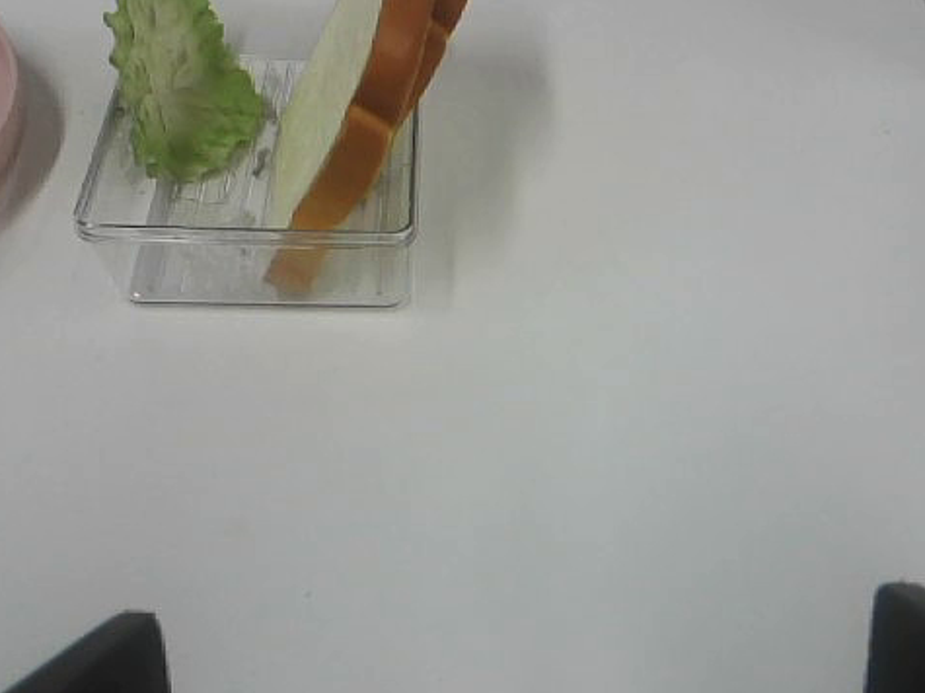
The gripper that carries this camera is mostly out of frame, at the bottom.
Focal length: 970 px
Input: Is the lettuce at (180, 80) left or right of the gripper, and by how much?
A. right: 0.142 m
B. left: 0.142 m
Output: B
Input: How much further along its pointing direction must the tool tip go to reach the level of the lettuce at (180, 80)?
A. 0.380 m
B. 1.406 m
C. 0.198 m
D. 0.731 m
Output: A
